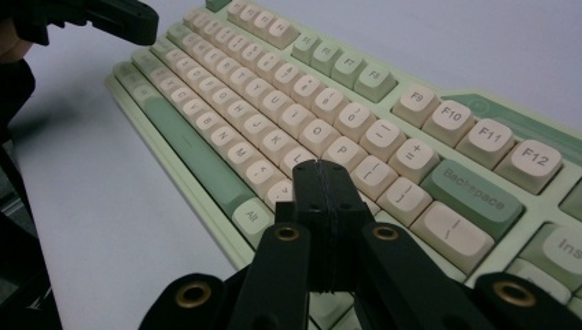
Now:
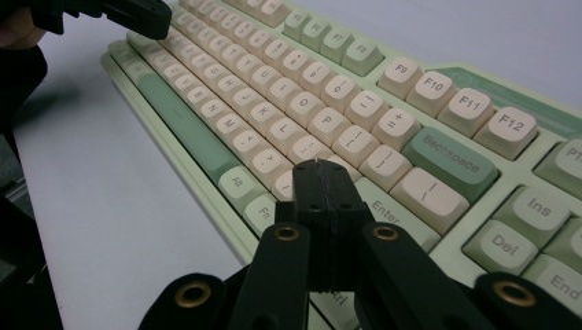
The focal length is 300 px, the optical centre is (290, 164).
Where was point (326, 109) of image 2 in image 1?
[340, 138]
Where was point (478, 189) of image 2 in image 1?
[503, 226]
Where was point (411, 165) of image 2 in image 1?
[431, 200]
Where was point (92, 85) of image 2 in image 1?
[96, 106]
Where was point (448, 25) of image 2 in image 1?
[457, 44]
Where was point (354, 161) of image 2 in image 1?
[372, 194]
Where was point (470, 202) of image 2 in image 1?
[495, 240]
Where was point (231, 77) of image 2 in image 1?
[240, 102]
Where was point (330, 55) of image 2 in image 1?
[341, 80]
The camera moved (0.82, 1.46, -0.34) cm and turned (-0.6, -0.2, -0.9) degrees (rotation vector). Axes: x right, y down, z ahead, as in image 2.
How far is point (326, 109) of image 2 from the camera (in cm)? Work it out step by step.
Same point in image 1: (340, 138)
Lens distortion: small
With the camera's turn undone = (340, 138) rotated by (0.6, 0.2, 0.9) degrees = (342, 136)
Disparity in y = 136 - 109 = 27 px
Pixels from centre = 136 - 164 = -28 px
Depth = (focal length · move down - pixels from centre · move ahead) / disparity = (300 · 1.46 - (-28) · (-0.34)) / 27 = (438 - 9.52) / 27 = 428.48 / 27 = 15.9 cm
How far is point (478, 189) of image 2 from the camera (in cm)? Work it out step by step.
Same point in image 1: (503, 226)
Lens distortion: small
With the camera's turn undone = (503, 226) rotated by (0.6, 0.2, 0.9) degrees = (503, 226)
Disparity in y = 226 - 189 = 37 px
Pixels from centre = 226 - 164 = 62 px
Depth = (focal length · move down - pixels from centre · move ahead) / disparity = (300 · 1.46 - 62 · (-0.34)) / 37 = (438 - (-21.08)) / 37 = 459.08 / 37 = 12.4 cm
